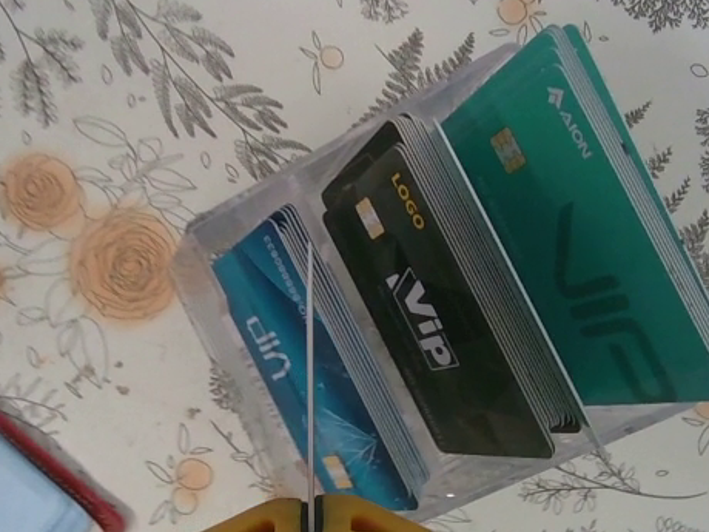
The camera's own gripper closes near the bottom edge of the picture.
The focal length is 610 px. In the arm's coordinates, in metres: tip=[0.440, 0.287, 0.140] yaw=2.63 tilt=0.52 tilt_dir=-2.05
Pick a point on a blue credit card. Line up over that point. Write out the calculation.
Blue credit card: pixel (258, 278)
Spot straight below the gripper: (318, 443)
Gap right in the picture ≈ -0.017 m
Gap up in the picture ≈ 0.048 m
Picture right, in the arm's axes = (cos(yaw), sin(yaw)) = (cos(2.63), sin(2.63)) = (-0.872, 0.490)
Picture up, in the arm's axes = (-sin(yaw), cos(yaw)) = (-0.490, -0.872)
Move = gap right * picture right + gap up * picture up = -0.017 * (-0.872, 0.490) + 0.048 * (-0.490, -0.872) = (-0.009, -0.050) m
Target = tip + move = (0.440, 0.287) + (-0.009, -0.050) = (0.431, 0.237) m
Length of the move = sqrt((-0.009)^2 + (-0.050)^2) = 0.051 m
Lined up before the move (within 0.02 m)? 0.051 >= 0.02, so no
